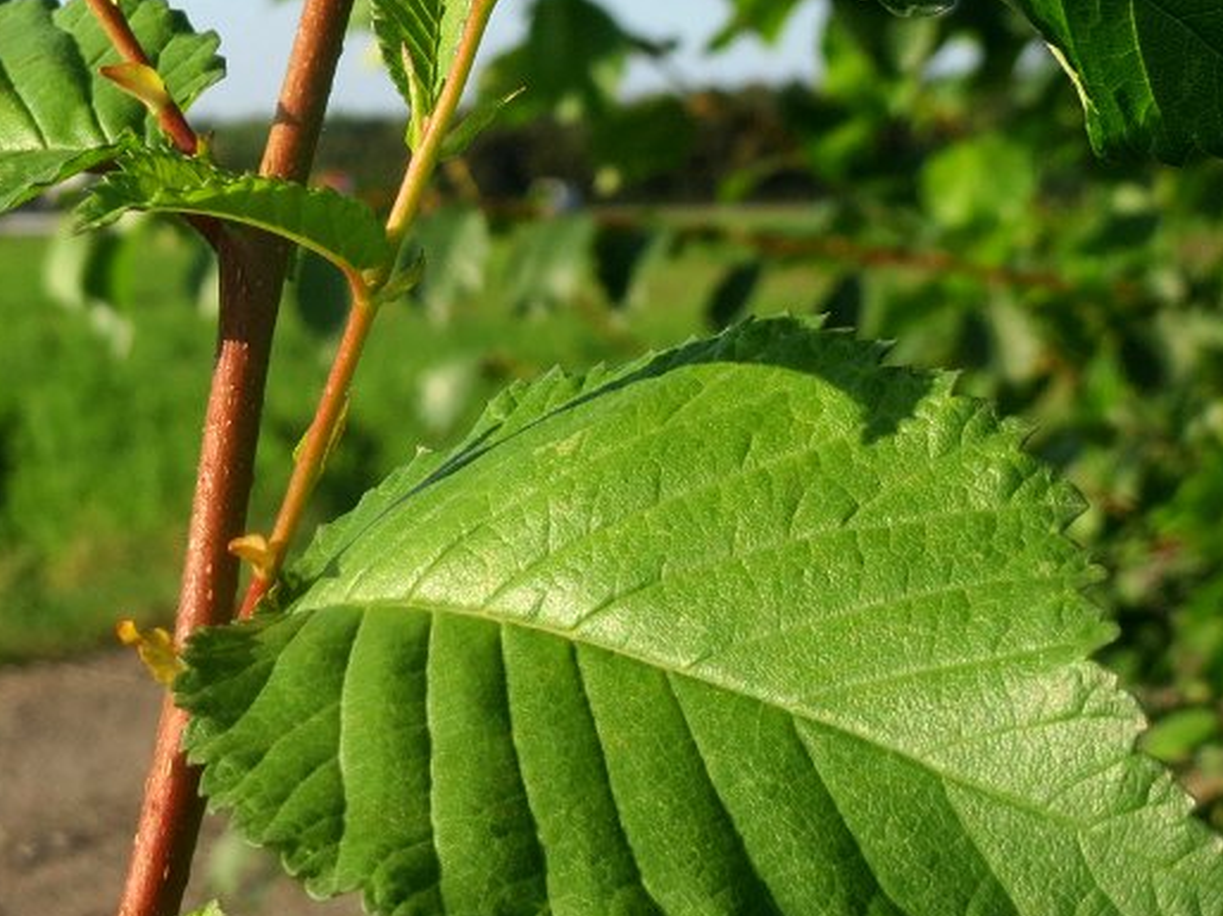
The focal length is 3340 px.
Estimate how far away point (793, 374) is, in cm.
29.7
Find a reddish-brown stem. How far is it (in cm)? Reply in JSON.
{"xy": [377, 291], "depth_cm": 29.3}
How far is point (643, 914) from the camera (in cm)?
27.3
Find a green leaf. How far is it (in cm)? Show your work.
Location: (710, 691)
Endpoints: (196, 653), (1138, 729)
Span in pixels = sqrt((1138 - 196)^2 + (729 - 653)^2) = 945 px
Actual span: about 8.0 cm
Distance from the camera = focal length * actual span / span in pixels = 3340 * 8.0 / 945 = 28.3 cm
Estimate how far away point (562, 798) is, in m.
0.28
